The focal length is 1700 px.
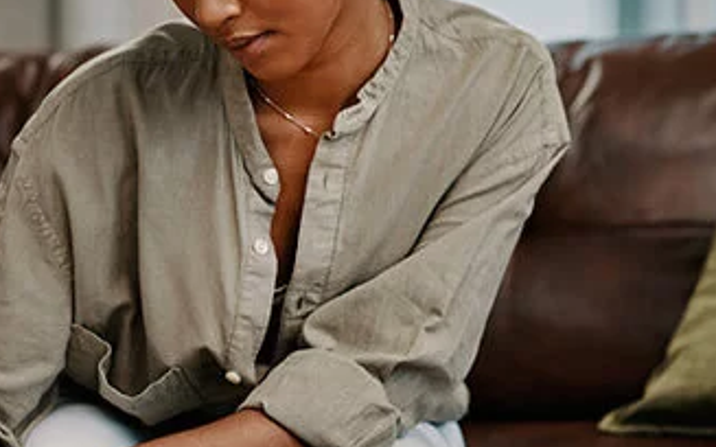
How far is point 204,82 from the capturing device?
1.63m

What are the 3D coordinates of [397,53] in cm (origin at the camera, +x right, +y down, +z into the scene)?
(4, -16, 163)

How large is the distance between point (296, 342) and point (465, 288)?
0.17 metres

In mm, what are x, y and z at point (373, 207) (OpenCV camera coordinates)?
(14, -15, 1577)

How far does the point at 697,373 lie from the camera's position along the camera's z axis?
188 centimetres

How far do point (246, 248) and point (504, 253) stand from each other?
243 mm

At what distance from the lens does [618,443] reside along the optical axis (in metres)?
1.87

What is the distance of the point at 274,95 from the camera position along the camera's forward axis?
1633 millimetres

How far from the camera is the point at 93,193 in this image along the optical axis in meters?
1.58

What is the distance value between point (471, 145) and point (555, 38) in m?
1.35

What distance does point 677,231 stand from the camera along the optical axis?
212cm

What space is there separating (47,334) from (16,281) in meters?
0.05

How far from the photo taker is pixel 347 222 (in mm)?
1570

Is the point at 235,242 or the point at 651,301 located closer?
the point at 235,242

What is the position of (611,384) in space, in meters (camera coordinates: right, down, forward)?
(0.31, 0.20, 2.09)

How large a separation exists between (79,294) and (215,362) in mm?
142

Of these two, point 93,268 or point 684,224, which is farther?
point 684,224

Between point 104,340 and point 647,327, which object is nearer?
point 104,340

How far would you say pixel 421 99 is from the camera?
1619 millimetres

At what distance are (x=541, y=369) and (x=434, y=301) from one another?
643 mm

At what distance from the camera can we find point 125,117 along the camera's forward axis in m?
1.62
